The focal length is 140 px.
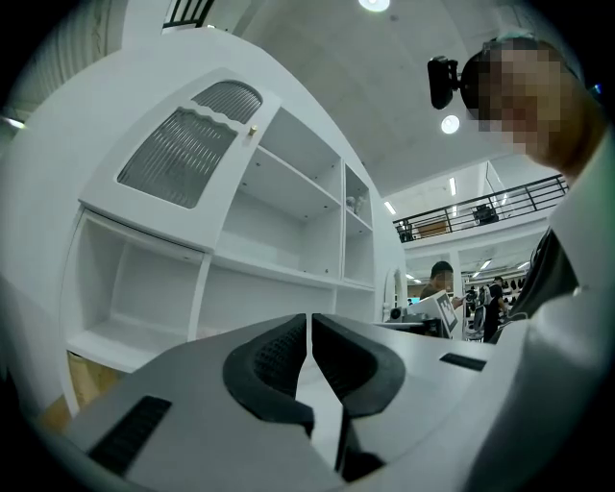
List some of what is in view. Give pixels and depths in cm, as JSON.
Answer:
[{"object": "small knob", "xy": [252, 128], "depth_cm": 32.4}]

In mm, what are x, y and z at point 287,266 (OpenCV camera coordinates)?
(-90, 96, 649)

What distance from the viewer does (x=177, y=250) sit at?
21.6 centimetres

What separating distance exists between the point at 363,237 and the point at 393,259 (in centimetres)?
122.1

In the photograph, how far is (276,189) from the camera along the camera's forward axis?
1.777 ft

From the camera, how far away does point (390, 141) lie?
367.6 centimetres

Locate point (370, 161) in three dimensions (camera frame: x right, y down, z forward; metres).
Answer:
(2.235, -2.985, 4.503)

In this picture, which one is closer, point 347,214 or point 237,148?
point 237,148

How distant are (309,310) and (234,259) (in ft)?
1.71

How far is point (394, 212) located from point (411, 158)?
2.23 m

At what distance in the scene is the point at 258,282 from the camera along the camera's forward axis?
55.0cm

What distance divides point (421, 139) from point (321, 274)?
219.96 inches

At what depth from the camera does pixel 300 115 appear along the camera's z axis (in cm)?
98.0

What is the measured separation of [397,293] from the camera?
1593 millimetres

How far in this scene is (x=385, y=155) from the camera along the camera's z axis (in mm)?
4100

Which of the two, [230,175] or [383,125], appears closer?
[230,175]

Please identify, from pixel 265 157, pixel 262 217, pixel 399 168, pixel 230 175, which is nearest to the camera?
pixel 230 175

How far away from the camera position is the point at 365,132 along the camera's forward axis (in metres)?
3.65
